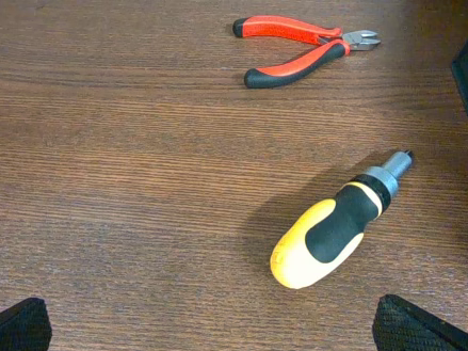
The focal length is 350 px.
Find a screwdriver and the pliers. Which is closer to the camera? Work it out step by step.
Screwdriver: pixel (323, 238), depth: about 16.3 cm
Pliers: pixel (337, 43), depth: about 25.2 cm
Comparison: 16.3 < 25.2
Closer: screwdriver
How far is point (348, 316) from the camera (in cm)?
17.6
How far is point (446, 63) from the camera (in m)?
0.257
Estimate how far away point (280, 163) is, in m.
0.220
